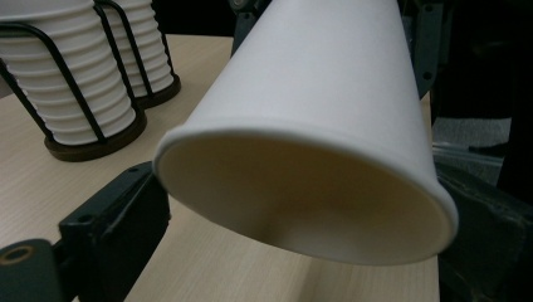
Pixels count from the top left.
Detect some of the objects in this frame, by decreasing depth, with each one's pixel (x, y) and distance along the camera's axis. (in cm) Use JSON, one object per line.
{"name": "black wire cup holder", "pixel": [151, 100], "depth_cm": 35.1}
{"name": "black wire cup holder", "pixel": [103, 146], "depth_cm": 27.6}

